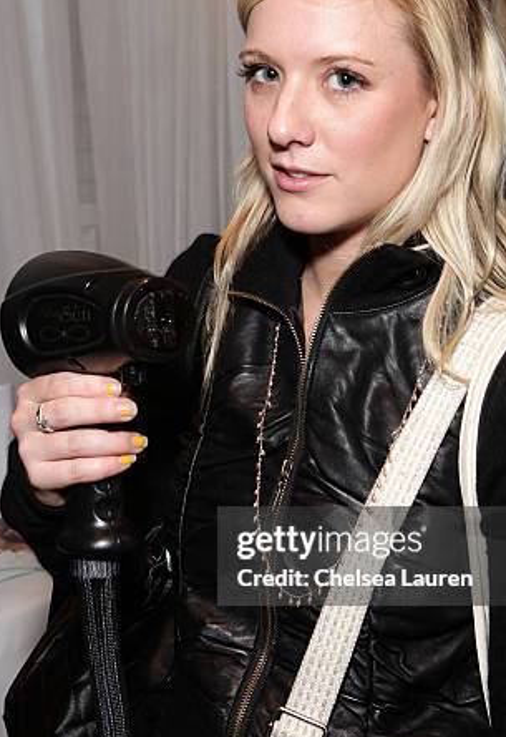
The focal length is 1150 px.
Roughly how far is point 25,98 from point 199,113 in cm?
47

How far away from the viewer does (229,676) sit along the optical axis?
1021mm

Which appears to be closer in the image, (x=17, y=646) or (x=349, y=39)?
(x=349, y=39)

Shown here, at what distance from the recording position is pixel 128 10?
2159 mm

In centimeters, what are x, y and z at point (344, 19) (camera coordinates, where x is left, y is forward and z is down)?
(-7, 94, -29)

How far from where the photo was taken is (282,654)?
3.27 ft

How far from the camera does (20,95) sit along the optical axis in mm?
1954

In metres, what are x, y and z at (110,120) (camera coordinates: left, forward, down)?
(0.26, 2.15, -0.46)

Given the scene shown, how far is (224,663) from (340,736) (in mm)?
131

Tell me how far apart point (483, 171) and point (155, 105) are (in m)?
1.28

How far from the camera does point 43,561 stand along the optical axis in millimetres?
1177

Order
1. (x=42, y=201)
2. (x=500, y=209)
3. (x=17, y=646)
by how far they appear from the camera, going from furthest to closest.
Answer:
1. (x=42, y=201)
2. (x=17, y=646)
3. (x=500, y=209)

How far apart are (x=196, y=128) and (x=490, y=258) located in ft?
4.71

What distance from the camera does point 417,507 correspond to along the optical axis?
95 cm

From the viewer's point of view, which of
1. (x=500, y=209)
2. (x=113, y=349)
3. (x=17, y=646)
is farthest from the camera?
(x=17, y=646)

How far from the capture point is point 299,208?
99 centimetres

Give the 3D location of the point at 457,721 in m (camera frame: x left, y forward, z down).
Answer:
(-0.17, 0.96, 0.30)

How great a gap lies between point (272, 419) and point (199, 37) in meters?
1.44

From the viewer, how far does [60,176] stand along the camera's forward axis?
2073mm

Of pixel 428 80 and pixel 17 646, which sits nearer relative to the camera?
pixel 428 80

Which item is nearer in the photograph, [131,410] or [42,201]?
[131,410]

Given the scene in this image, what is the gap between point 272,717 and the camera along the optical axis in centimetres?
98

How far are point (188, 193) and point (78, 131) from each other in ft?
0.89
